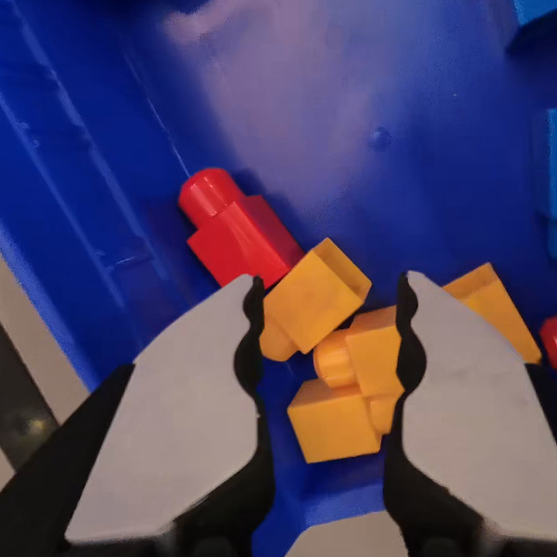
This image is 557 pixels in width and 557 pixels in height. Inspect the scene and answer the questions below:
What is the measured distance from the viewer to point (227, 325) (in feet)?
0.342

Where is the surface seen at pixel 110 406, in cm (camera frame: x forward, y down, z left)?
(8.4, 2.5, 3.1)

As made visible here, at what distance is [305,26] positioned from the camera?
0.194 m

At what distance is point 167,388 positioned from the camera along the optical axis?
0.087 meters

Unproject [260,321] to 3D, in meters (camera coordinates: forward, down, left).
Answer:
(0.122, 0.013, 0.004)

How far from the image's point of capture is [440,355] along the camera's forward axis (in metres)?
0.089

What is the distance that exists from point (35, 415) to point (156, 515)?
0.375 meters

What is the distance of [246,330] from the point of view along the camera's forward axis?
0.333 ft

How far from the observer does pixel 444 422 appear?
0.073 meters

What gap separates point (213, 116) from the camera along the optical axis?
0.713 ft

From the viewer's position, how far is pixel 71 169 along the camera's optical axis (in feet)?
0.566

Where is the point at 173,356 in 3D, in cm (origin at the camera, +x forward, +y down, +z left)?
(9.5, 1.8, 2.2)

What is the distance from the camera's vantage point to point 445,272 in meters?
0.197
